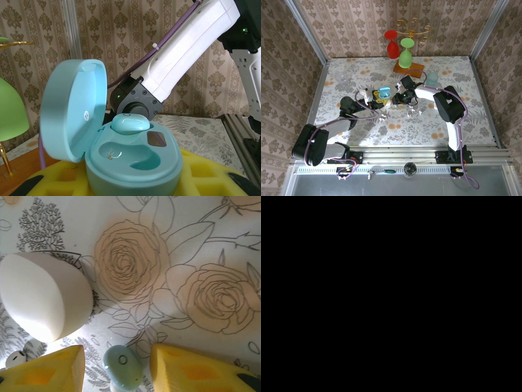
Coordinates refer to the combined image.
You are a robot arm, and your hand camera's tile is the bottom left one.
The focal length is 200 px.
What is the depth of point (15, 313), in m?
0.11
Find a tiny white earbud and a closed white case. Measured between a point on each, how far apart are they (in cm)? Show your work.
Tiny white earbud: at (15, 359), depth ≈ 15.8 cm
Closed white case: at (43, 296), depth ≈ 9.2 cm
Difference in the image plane ≈ 7.3 cm
Depth difference = 15.8 - 9.2 = 6.6 cm
Total distance = sqrt(difference in the image plane^2 + depth difference^2) = sqrt(7.3^2 + 6.6^2) = 9.8 cm
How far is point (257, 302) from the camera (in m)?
0.07
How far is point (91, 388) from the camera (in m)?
0.12
